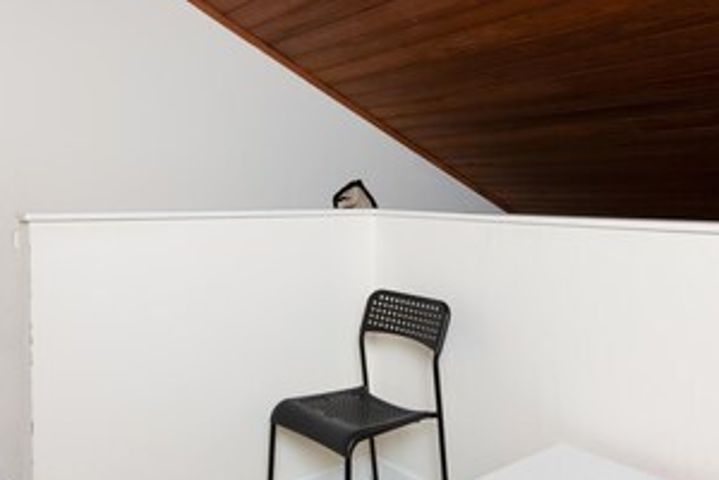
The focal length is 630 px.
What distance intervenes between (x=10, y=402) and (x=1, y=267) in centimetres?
53

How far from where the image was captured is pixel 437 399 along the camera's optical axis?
6.67 feet

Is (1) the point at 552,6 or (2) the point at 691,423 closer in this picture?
(2) the point at 691,423

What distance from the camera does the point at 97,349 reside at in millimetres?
1807

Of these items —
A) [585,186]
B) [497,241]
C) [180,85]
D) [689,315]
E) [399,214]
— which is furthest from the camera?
[585,186]

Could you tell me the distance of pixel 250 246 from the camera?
2.10 m

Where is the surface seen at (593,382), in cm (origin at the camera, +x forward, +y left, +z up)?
(170, -63, -38)

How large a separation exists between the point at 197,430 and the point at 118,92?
4.64 feet

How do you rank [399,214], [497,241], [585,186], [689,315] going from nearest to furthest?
[689,315] → [497,241] → [399,214] → [585,186]

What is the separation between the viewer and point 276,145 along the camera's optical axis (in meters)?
2.99

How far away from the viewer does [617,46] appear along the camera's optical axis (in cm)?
205

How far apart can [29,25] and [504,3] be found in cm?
176

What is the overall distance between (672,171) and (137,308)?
90.4 inches

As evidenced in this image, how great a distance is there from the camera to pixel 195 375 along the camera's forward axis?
2.01 m

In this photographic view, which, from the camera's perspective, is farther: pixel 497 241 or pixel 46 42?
pixel 46 42

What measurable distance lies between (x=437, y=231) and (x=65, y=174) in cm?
149

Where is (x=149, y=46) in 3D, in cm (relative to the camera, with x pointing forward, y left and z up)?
(262, 89, 82)

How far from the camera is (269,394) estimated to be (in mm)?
2177

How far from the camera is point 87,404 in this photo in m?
1.80

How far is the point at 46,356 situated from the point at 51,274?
0.22 m

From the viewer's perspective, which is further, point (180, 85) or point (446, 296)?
point (180, 85)

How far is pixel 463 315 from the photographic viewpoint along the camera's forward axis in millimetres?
2051

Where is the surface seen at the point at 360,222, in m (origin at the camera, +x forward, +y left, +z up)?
(2.36, 0.00, 0.07)
